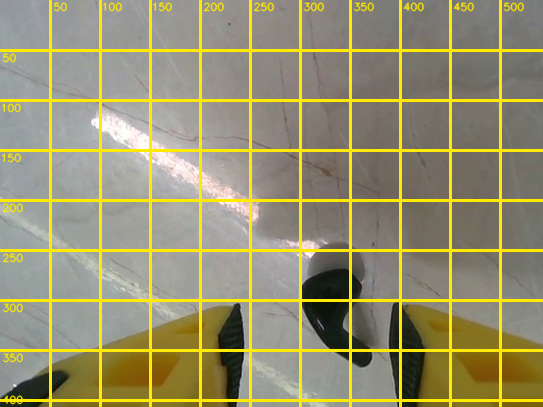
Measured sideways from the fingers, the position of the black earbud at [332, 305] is 0.2 inches to the right.
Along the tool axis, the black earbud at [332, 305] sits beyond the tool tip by 0.5 inches.
